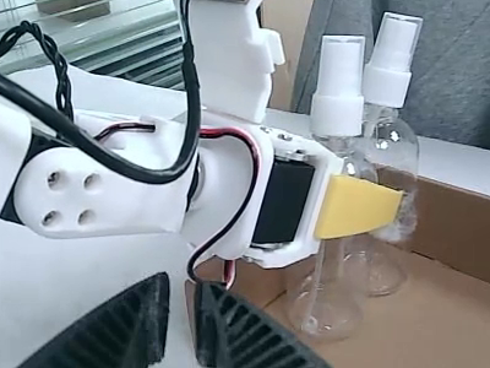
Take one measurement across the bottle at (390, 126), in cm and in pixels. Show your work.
Physical size ≈ 16.2 cm
Opposite edges: (386, 294), (393, 14)
Size in pixels = √((393 - 386)² + (294 - 14)²) = 280 px
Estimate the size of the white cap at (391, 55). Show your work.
Physical size ≈ 4.2 cm
Opposite edges: (381, 104), (400, 15)
Size in pixels = √((400 - 381)² + (104 - 15)²) = 91 px
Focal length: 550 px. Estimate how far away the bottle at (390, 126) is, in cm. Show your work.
Depth = focal length · physical size / size in pixels = 550 · 16.2 / 280 = 31.8 cm
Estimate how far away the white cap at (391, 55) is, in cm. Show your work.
Depth = focal length · physical size / size in pixels = 550 · 4.2 / 91 = 25.4 cm
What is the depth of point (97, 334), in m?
0.111
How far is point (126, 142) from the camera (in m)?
0.173
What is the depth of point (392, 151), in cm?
29.3
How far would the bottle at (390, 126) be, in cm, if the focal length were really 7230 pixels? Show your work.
Depth = focal length · physical size / size in pixels = 7230 · 16.2 / 280 = 418.3 cm
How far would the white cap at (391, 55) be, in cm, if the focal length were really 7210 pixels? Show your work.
Depth = focal length · physical size / size in pixels = 7210 · 4.2 / 91 = 332.8 cm
